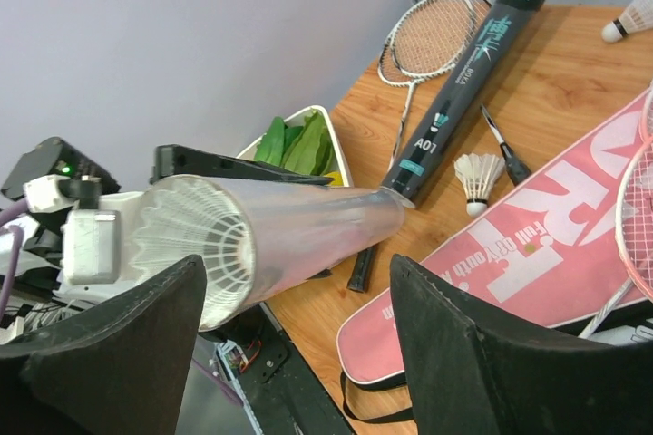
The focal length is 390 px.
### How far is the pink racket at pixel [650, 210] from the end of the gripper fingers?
44.1 cm

